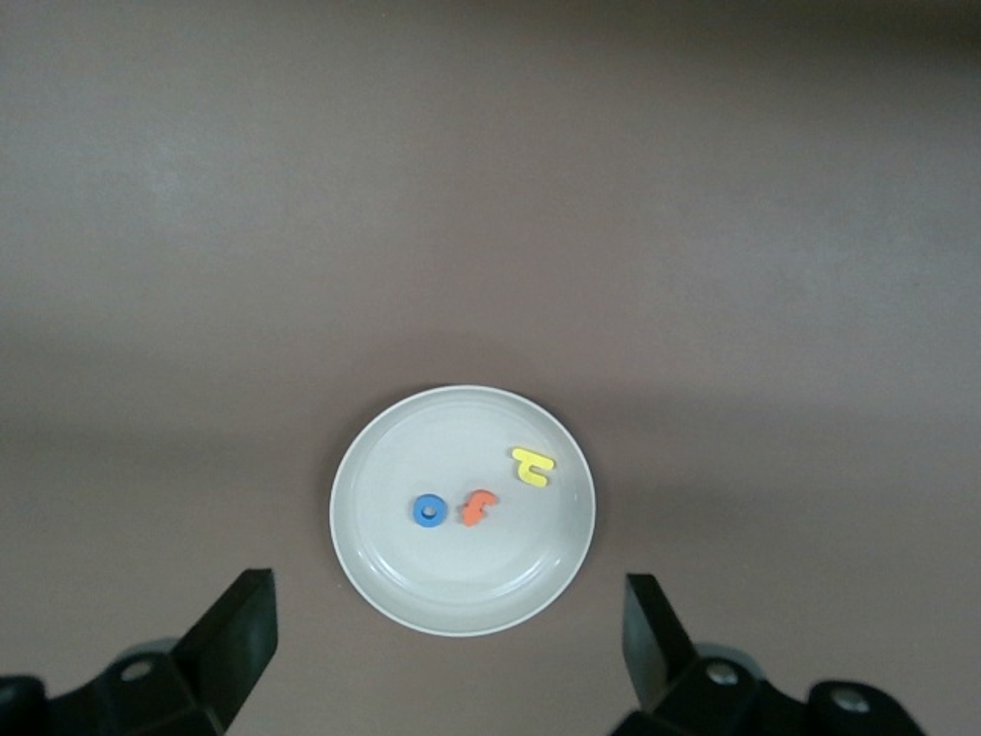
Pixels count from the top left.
<question>For this image, determine the depth of the plate at (465, 497).</question>
<answer>Roughly 46 centimeters.</answer>
